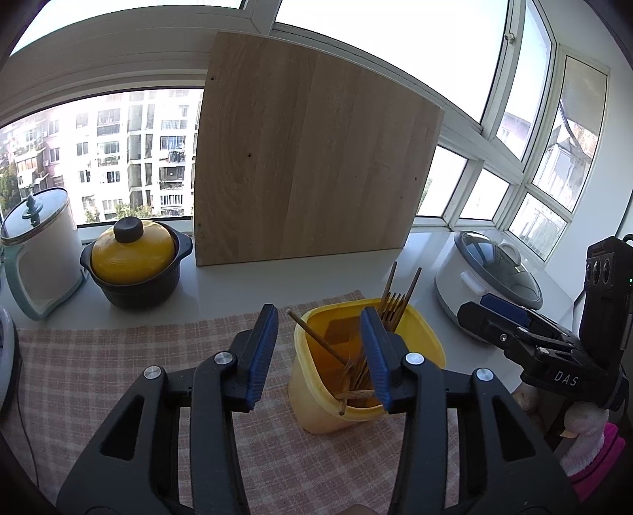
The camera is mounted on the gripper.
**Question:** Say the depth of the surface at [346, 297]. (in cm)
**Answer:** 45.7

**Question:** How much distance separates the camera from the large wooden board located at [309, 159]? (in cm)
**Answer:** 41.9

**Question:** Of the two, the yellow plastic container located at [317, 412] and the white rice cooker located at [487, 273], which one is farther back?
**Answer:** white rice cooker

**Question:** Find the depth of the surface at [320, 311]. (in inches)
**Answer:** 9.1

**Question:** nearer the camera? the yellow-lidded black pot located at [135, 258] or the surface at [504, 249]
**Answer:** yellow-lidded black pot located at [135, 258]

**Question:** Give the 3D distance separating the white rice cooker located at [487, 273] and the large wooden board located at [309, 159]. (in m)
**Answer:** 0.395

